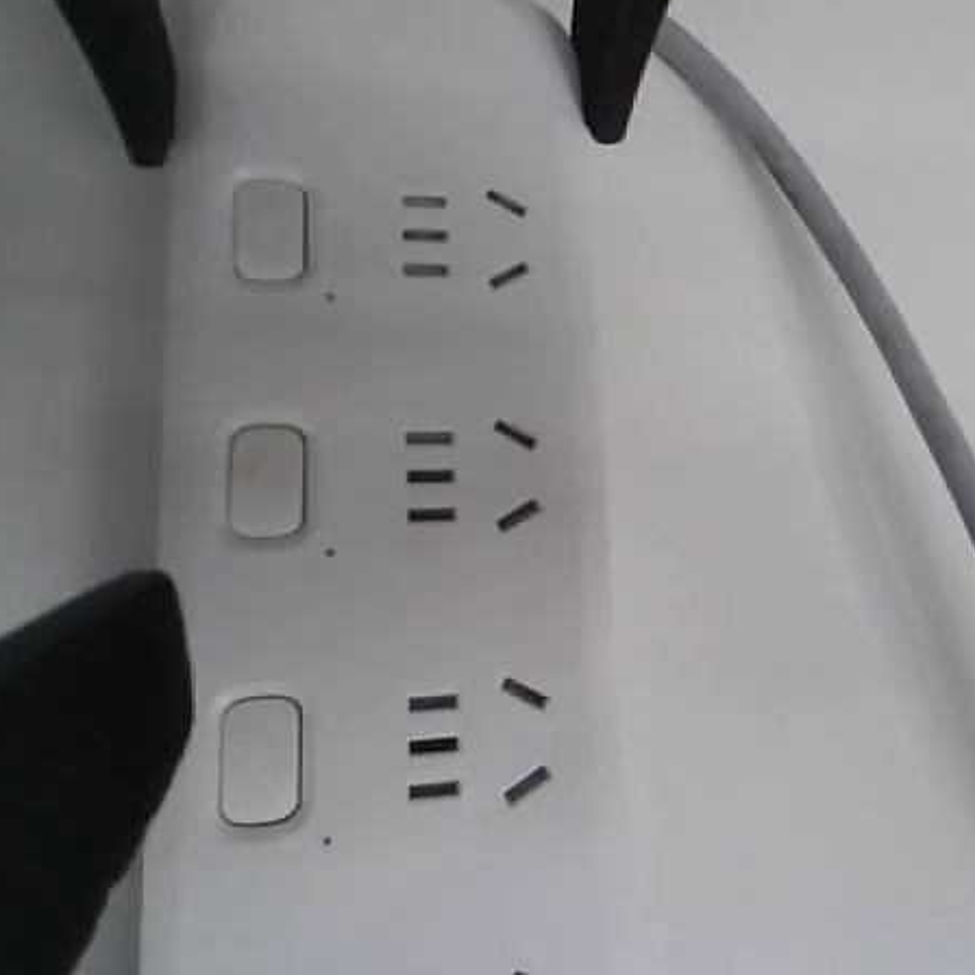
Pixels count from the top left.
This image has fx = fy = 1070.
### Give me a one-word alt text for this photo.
Sockets

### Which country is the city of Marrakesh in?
Marrakesh is in Morocco.

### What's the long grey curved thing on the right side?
A grey cable

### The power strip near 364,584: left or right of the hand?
Left

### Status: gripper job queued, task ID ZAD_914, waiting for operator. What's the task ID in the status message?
The task ID is ZAD_914.

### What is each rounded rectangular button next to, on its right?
Each button is next to a group of dark outlet slots.

